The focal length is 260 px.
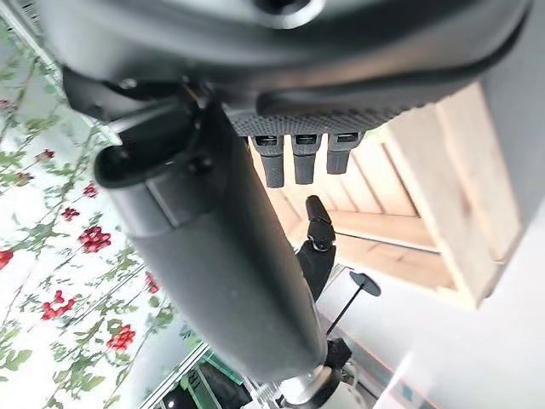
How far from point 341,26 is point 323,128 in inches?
1.81

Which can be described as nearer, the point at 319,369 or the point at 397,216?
the point at 319,369

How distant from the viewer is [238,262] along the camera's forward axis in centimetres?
6.6

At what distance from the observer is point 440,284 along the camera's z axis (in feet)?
1.09

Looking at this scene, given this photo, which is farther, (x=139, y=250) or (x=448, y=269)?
(x=448, y=269)

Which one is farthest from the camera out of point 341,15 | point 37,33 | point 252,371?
point 37,33

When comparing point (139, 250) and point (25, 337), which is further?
point (25, 337)

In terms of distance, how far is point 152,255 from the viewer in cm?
6.3

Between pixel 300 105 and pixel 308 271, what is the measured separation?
249 millimetres

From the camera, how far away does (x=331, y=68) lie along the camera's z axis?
0.05m

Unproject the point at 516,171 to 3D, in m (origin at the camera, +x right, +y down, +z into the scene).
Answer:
(0.402, -0.069, 0.419)

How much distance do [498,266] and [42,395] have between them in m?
1.24

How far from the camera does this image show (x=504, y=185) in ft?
1.06

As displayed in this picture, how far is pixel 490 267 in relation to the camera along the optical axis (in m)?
0.31

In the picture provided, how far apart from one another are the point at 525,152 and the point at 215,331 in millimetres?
582

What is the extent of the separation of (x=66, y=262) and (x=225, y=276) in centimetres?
99.6

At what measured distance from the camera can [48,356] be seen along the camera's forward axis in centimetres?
80.6

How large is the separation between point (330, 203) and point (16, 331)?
0.96 meters

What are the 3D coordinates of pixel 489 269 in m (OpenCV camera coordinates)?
(0.264, 0.068, 0.312)

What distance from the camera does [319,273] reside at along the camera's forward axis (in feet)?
0.94

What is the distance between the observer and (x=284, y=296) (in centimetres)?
8.0

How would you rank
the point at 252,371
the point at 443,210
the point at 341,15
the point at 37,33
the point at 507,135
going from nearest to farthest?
the point at 341,15 < the point at 252,371 < the point at 443,210 < the point at 507,135 < the point at 37,33

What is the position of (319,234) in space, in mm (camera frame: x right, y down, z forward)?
(55, 25, 295)
